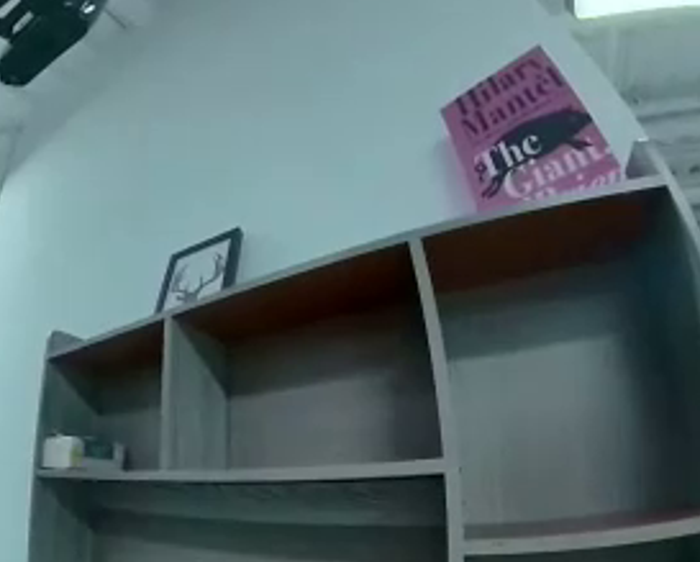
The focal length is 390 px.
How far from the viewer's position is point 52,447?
17.64 inches

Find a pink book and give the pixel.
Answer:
(529, 127)

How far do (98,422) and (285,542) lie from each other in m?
0.443

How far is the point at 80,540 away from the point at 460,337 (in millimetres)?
689

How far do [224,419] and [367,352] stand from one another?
22.4 centimetres

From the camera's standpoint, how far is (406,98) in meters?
0.689

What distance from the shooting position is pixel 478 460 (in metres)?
0.414

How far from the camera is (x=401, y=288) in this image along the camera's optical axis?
487 mm

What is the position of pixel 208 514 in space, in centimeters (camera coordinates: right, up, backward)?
(-18.1, -32.5, -45.2)

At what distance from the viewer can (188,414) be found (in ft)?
1.446

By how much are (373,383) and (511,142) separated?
334mm

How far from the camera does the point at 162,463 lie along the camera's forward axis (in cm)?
37.4

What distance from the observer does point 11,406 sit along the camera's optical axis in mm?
733

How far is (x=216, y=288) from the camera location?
1.921 feet

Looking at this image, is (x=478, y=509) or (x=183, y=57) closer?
(x=478, y=509)

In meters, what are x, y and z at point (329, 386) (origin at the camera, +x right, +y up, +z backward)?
(-0.022, -0.133, -0.499)

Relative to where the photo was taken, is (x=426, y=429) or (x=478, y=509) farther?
(x=426, y=429)

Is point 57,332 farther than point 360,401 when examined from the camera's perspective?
Yes
